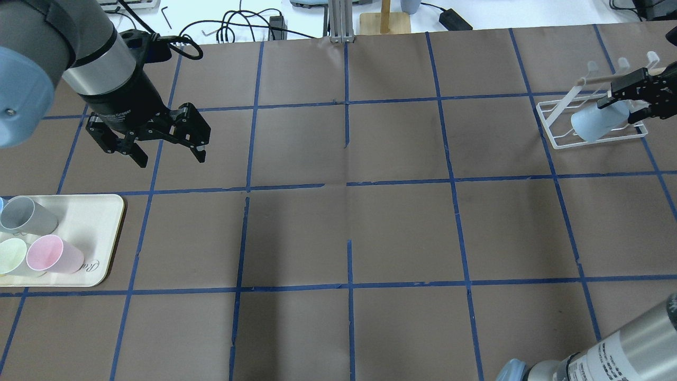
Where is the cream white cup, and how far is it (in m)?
(14, 252), 0.805 m
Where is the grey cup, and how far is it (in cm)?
(21, 214), 84.3 cm
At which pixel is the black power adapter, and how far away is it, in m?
(452, 21), 1.157 m
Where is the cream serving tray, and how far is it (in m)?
(93, 221), 0.874 m
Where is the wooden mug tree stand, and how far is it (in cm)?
(385, 21), 114.2 cm
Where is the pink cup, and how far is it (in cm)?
(48, 252), 80.8 cm
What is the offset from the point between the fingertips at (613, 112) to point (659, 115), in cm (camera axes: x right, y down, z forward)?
7.0, 1.1, -3.1
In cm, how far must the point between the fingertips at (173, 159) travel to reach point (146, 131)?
9.1
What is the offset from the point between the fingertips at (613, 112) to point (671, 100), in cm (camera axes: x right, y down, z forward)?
4.3, -0.5, -8.9
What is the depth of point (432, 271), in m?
0.792
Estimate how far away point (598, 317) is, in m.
0.737
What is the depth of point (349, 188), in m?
0.876
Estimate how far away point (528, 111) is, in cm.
94.1
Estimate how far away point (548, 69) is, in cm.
99.0
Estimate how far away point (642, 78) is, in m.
0.659
